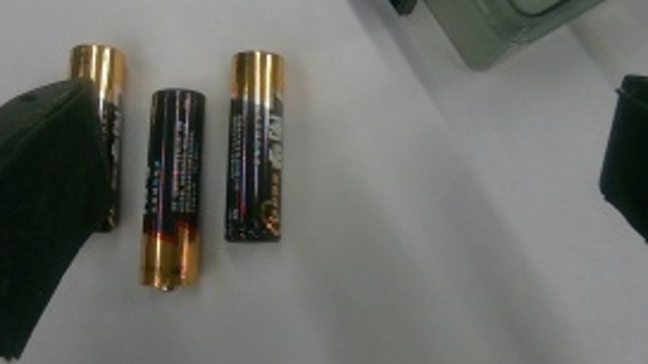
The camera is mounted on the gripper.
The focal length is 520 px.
Operator: how wide the battery located at (251, 177) is (mm)?
Robot: 13 millimeters
Operator: How much length does the battery located at (251, 177) have (mm)?
Robot: 49 millimeters
